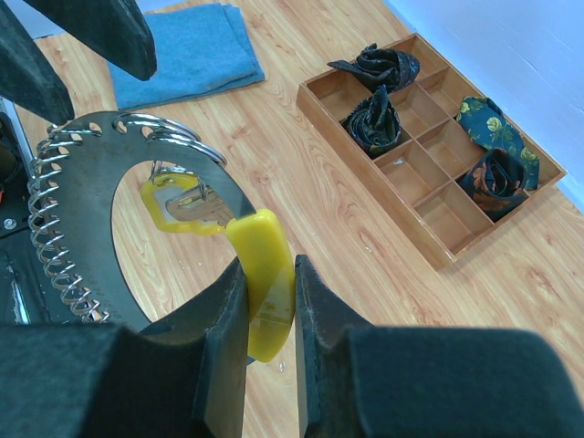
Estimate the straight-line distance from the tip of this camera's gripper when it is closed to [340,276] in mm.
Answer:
344

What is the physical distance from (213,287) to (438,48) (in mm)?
766

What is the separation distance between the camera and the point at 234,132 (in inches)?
21.94

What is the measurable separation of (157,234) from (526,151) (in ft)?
1.89

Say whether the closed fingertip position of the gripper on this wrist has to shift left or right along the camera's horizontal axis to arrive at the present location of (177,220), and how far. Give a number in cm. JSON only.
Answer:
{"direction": "left", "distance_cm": 3.2}

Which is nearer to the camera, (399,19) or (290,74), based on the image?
(290,74)

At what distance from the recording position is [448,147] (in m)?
0.58

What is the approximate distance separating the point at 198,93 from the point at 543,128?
1.895ft

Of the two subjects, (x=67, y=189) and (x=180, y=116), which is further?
(x=180, y=116)

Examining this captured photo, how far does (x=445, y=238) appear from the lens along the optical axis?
517 mm

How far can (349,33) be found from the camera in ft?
2.25

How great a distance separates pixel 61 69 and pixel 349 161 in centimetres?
49.1

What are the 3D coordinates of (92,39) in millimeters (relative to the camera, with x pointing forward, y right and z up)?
(102, -57, 51)

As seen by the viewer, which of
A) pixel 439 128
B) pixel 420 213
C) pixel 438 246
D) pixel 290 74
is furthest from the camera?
pixel 290 74

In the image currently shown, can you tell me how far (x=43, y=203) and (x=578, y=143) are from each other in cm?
70.5

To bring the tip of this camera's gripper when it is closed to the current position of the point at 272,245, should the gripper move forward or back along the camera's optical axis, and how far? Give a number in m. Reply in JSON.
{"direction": "back", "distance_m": 0.043}

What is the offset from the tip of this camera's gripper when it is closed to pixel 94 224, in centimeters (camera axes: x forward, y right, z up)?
(-2.7, -6.1, 1.7)

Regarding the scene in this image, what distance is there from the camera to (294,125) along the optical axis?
22.70 inches

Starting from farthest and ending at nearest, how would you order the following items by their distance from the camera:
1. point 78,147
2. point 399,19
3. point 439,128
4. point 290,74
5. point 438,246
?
1. point 399,19
2. point 290,74
3. point 439,128
4. point 438,246
5. point 78,147

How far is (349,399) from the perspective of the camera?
1.20 inches

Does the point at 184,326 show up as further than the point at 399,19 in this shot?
No

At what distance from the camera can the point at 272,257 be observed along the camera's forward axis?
0.11 m

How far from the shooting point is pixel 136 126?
0.09 metres

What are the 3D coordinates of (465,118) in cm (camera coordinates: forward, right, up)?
(53.9, 27.0, 15.1)

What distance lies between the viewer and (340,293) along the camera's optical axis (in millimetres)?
469

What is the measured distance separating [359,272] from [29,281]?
1.367ft

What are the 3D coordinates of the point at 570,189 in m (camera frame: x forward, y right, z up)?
(0.584, 0.468, 0.045)
